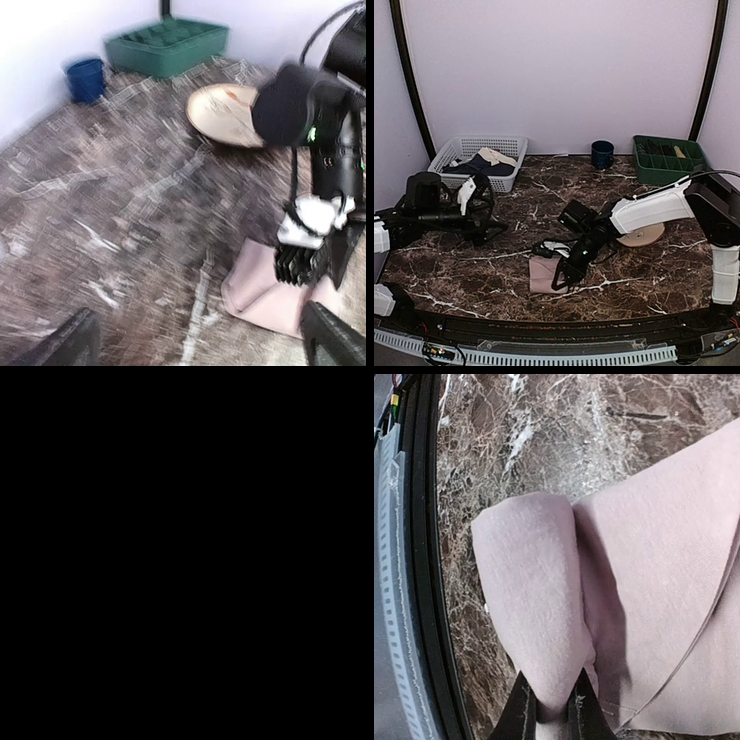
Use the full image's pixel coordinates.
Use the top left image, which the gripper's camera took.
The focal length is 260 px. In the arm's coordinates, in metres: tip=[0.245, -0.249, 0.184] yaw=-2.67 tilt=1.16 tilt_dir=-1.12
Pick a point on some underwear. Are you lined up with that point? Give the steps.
Underwear: pixel (263, 293)
Spot straight below the gripper: (193, 357)
Gap right in the image ≈ 0.078 m
Gap up in the image ≈ 0.069 m
Image right, in the arm's axes = (cos(yaw), sin(yaw)) = (cos(-2.67), sin(-2.67)) = (-0.891, -0.454)
Image up, in the arm's axes = (-sin(yaw), cos(yaw)) = (0.454, -0.891)
Move = gap right · image right + gap up · image up = 0.078 · (-0.891, -0.454) + 0.069 · (0.454, -0.891) = (-0.038, -0.097) m
Target = tip + move = (0.245, -0.249) + (-0.038, -0.097) = (0.207, -0.346) m
Distance to move = √((-0.038)² + (-0.097)²) = 0.104 m
Lined up (within 0.02 m)? 0.104 ≥ 0.02, so no
